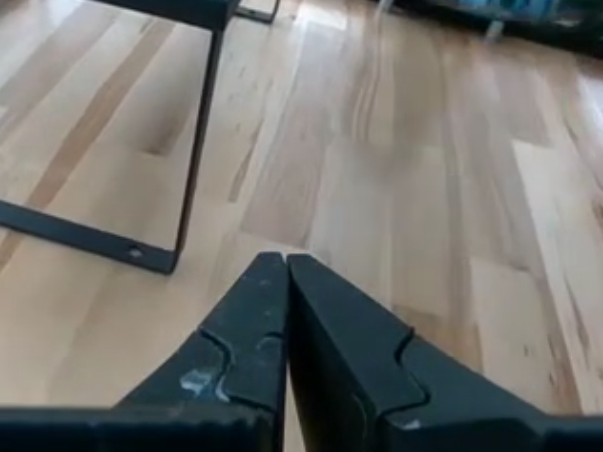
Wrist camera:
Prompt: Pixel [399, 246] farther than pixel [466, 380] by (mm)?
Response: 282 mm

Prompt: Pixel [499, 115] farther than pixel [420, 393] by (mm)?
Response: 432 mm

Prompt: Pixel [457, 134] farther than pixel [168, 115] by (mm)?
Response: 71 mm

